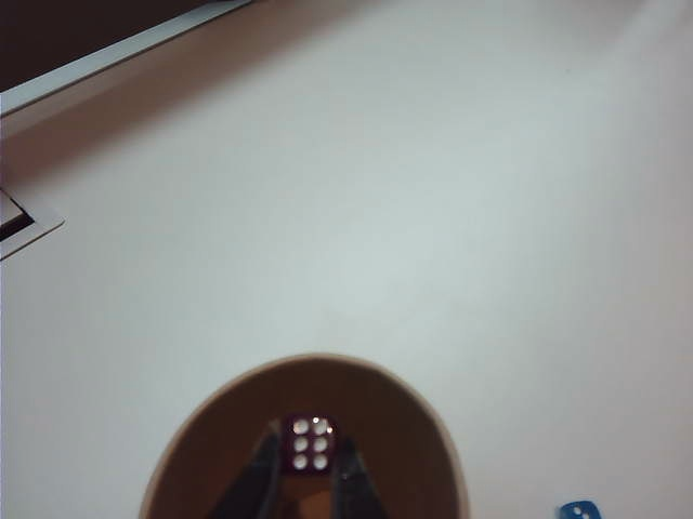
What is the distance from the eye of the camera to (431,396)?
0.745 ft

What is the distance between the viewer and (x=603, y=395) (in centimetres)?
22.5

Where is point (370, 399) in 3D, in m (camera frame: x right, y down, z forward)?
(0.004, 0.040, 0.140)

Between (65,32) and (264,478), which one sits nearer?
(264,478)

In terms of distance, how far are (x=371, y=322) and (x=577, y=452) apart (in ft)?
0.356

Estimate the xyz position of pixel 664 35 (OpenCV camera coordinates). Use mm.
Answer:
(281, -206, 447)

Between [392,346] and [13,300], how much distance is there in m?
0.209

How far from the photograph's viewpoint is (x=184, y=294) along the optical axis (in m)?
0.270

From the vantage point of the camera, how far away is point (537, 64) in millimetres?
418

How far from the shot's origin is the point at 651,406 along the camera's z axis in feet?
0.726

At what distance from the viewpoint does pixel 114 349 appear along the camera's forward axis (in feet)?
0.815

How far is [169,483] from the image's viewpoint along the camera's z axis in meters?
0.120

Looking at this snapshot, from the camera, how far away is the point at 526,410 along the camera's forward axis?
0.221 metres

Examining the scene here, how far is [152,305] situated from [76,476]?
8.9 cm

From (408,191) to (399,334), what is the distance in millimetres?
109

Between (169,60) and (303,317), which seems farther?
(169,60)

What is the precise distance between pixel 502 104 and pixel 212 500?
0.343m

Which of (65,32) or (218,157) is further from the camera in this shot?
(65,32)

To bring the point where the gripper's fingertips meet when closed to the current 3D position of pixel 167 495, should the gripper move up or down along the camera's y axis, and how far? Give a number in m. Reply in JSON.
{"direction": "down", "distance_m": 0.019}

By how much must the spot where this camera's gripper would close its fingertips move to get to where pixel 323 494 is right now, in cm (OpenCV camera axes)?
(-0.4, 5.5, 10.0)

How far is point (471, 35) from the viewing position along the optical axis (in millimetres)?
456

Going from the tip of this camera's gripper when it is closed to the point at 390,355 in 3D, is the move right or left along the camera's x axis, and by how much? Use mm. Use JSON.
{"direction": "right", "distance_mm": 26}

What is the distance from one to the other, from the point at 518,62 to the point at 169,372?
0.369m

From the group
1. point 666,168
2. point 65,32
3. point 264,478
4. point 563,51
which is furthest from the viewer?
point 563,51

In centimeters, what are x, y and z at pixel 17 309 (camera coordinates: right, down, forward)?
(-18.2, 2.7, 26.7)

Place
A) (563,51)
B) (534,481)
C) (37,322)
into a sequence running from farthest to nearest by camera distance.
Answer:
(563,51) → (37,322) → (534,481)

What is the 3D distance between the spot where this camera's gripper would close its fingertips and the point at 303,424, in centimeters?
0.7
